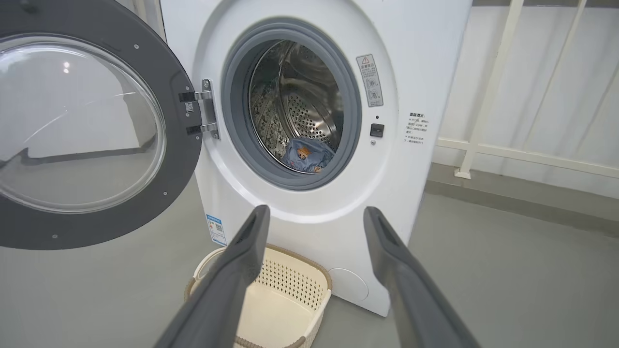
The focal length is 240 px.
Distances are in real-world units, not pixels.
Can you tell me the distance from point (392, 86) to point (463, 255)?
2.154 ft

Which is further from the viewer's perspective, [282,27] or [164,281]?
[164,281]

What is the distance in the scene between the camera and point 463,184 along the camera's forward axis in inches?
38.10

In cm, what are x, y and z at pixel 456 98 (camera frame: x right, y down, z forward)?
(59.4, -29.9, 94.4)

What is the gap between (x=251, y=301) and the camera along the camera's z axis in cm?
58.1

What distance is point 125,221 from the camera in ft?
1.506

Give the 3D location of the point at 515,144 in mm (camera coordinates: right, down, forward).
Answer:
(841, -115, 941)

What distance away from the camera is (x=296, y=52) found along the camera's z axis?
676 mm

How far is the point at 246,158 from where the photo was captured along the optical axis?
0.556m

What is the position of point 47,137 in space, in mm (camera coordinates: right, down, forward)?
(-387, -51, 327)

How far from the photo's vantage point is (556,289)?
24.14 inches

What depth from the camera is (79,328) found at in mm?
497

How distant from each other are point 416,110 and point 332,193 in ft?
0.729

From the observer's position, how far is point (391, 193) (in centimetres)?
40.4

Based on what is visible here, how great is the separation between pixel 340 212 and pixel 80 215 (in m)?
0.472

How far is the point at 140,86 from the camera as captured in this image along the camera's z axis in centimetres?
40.7

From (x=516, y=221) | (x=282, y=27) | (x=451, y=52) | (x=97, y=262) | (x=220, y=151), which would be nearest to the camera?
(x=451, y=52)

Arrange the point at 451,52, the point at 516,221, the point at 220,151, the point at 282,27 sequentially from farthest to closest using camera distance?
the point at 516,221
the point at 220,151
the point at 282,27
the point at 451,52

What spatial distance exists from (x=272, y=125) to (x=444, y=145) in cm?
70.4

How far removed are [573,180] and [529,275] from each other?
2.036 feet

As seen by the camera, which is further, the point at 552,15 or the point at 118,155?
the point at 552,15

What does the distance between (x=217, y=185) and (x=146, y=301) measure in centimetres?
33.4

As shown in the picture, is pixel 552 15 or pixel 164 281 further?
pixel 552 15
